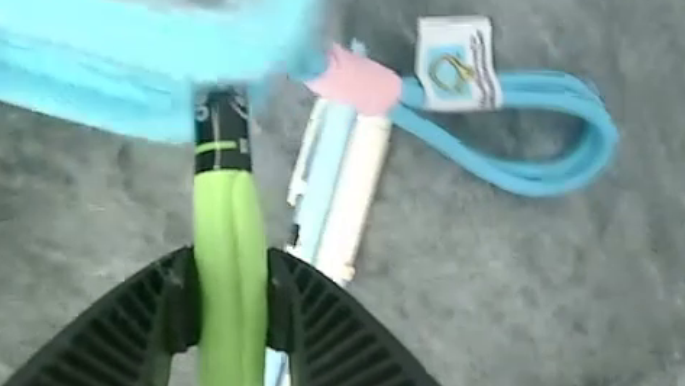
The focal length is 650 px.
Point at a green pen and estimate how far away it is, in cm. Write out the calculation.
Position in the image: (230, 312)
Opposite edges: (193, 248), (267, 246)
Span in pixels = sqrt((267 - 193)^2 + (248 - 246)^2) = 74 px
True span ≈ 1.5 cm
Depth = focal length * true span / span in pixels = 650 * 1.5 / 74 = 13.2 cm
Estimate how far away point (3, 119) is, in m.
0.224
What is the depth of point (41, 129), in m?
0.225
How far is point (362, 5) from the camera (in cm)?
22.3
